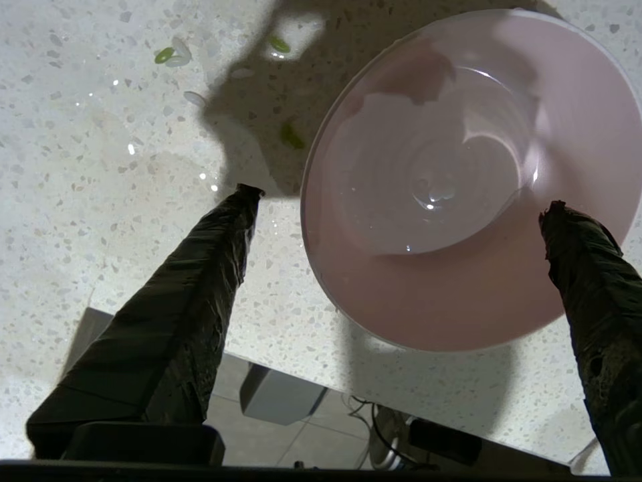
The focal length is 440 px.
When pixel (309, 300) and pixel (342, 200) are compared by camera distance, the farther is pixel (309, 300).
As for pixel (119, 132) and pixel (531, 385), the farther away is pixel (531, 385).
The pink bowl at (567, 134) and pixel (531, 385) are 18.0 centimetres apart.
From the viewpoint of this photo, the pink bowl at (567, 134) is 16.0 centimetres away.
